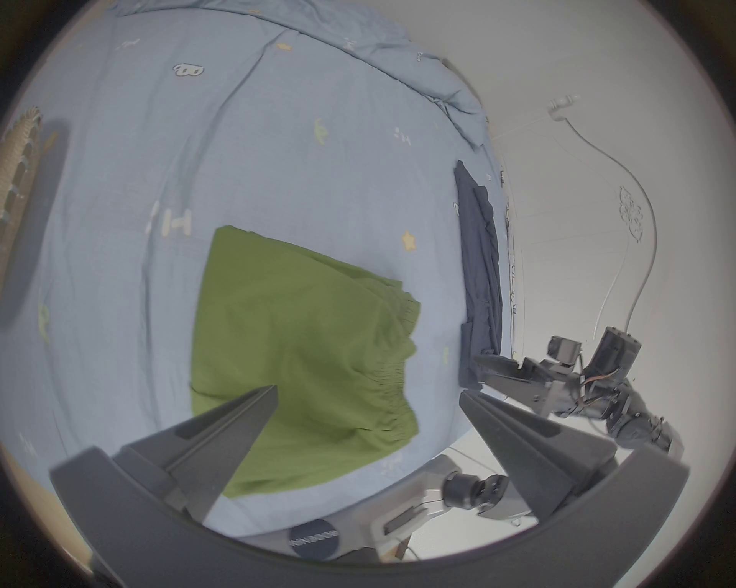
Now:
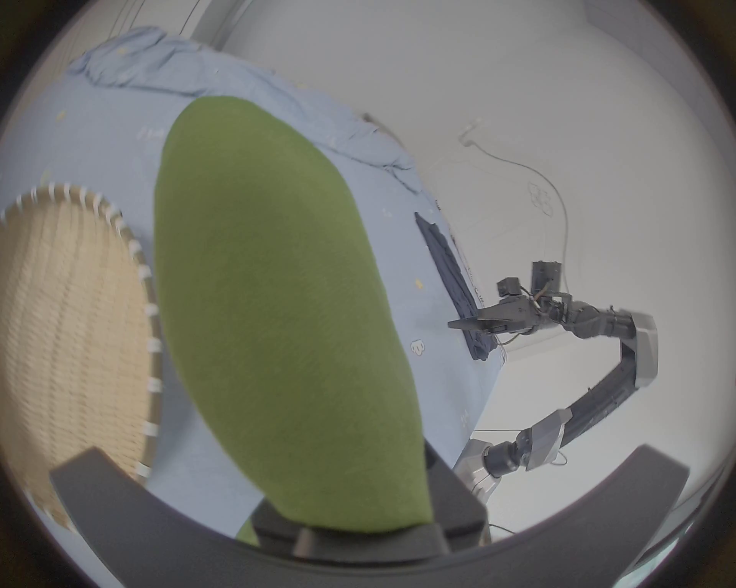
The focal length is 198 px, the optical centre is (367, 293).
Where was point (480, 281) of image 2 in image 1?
[522, 290]
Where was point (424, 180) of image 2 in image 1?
[494, 146]
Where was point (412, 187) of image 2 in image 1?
[469, 137]
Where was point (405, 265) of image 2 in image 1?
[394, 207]
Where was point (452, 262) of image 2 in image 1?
[492, 244]
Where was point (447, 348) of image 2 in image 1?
[414, 356]
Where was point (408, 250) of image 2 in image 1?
[415, 192]
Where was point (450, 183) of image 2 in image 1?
[524, 157]
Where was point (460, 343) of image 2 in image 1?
[447, 356]
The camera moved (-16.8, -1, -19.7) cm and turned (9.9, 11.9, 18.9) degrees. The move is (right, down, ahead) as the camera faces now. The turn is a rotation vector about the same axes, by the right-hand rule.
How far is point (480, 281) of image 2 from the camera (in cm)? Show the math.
In image 1: (522, 290)
Lens distortion: too large to triangulate
Depth: about 102.1 cm
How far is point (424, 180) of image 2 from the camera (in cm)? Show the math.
In image 1: (494, 146)
Lens distortion: too large to triangulate
Depth: about 126.3 cm
